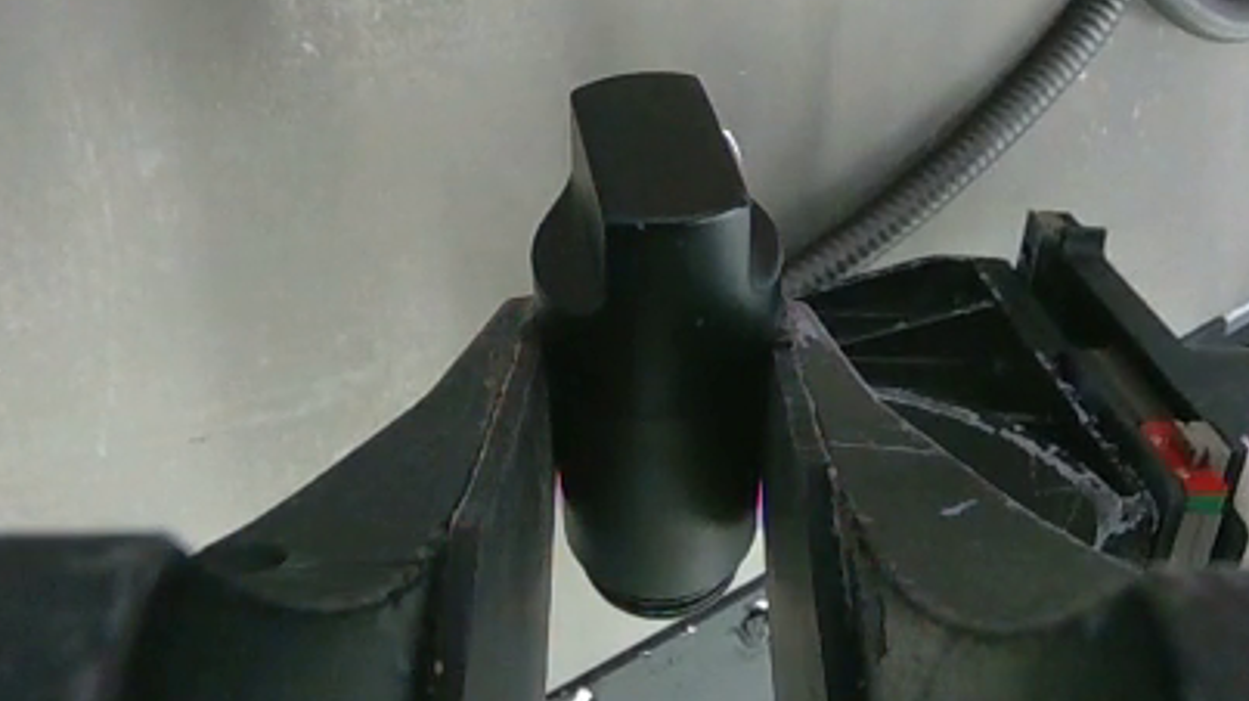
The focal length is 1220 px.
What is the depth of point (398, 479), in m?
0.091
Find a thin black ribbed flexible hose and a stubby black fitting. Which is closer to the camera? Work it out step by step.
Thin black ribbed flexible hose: at (1033, 82), depth: about 36.1 cm
Stubby black fitting: at (655, 249), depth: about 10.7 cm
Comparison: 10.7 < 36.1
Answer: stubby black fitting
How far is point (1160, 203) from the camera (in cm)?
44.8
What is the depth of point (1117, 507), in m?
0.207
